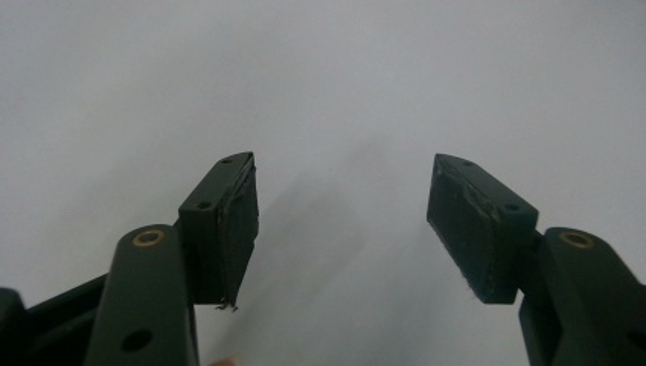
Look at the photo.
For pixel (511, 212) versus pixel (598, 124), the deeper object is pixel (598, 124).
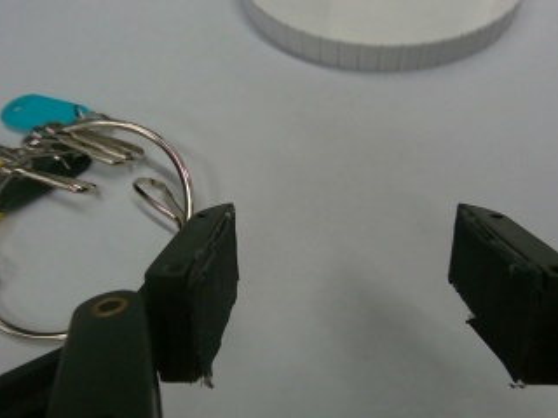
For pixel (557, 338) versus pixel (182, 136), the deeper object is pixel (182, 136).
